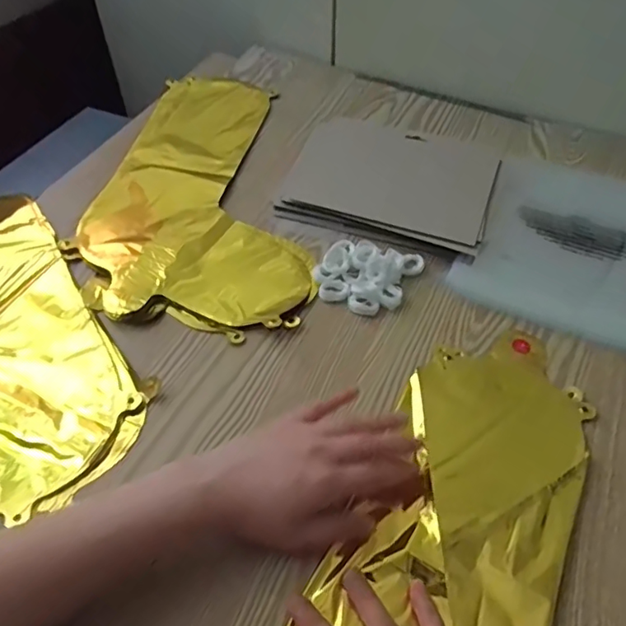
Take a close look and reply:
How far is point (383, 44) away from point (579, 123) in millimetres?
284

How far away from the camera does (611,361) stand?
0.46 metres

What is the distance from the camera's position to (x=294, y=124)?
0.69 m

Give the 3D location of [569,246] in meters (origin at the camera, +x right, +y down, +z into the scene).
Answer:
(0.257, -0.066, 0.543)

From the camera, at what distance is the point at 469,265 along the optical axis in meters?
0.53

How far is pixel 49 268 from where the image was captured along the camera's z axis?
519 millimetres

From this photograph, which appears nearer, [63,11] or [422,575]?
[422,575]

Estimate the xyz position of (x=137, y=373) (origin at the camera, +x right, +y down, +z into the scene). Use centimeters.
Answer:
(-14.3, 4.9, 44.0)

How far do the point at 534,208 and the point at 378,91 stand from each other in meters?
0.29

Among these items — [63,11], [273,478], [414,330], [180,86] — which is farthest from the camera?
[63,11]

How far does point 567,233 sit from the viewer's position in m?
0.56

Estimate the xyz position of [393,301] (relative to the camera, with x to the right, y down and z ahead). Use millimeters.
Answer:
(73, -11, 492)

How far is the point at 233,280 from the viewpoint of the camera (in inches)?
19.84

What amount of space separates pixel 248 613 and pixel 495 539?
0.17 meters

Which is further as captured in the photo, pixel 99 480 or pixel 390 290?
pixel 390 290

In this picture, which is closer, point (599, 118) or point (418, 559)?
point (418, 559)

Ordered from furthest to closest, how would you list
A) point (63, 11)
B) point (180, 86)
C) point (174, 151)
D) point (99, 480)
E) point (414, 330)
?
1. point (63, 11)
2. point (180, 86)
3. point (174, 151)
4. point (414, 330)
5. point (99, 480)

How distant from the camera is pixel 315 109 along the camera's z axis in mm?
713

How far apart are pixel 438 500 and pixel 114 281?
1.102ft

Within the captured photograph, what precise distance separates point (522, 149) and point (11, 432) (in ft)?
2.00

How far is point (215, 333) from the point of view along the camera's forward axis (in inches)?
18.62

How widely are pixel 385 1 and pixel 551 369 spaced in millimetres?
541

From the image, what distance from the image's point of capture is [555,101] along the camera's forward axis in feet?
2.38
